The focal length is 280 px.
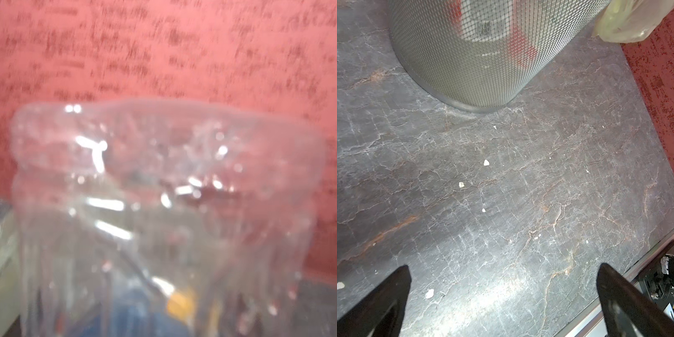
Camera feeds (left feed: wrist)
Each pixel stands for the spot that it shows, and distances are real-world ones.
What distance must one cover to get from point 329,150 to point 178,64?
272 mm

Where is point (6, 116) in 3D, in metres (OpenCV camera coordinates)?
(-0.370, -0.110, 0.592)

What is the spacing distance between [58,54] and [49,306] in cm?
50.5

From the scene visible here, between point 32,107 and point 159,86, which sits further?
point 32,107

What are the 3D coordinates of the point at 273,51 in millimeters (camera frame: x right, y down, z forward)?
(147, -158, 414)

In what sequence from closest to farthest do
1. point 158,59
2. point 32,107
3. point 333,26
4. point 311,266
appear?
point 333,26 < point 158,59 < point 32,107 < point 311,266

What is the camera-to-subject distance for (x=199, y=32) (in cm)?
41.6

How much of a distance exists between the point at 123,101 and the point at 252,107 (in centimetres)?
21.9

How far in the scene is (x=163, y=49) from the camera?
0.438m

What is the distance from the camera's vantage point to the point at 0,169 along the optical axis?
0.700 meters

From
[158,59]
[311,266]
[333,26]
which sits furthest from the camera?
[311,266]

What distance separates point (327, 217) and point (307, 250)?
8.7 cm

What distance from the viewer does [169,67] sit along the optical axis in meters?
0.453

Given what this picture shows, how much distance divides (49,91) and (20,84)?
0.230ft

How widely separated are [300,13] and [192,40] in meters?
0.142

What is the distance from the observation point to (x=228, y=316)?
8.5 centimetres

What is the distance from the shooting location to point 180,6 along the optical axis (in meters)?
0.398

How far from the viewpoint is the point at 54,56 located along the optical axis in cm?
48.2

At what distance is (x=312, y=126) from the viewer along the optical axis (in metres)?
0.470

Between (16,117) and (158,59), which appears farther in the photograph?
(16,117)

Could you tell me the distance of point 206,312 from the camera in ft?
0.204

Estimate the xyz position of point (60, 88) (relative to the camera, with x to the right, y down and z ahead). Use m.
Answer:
(-0.212, -0.146, 0.519)

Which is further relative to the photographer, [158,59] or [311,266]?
[311,266]
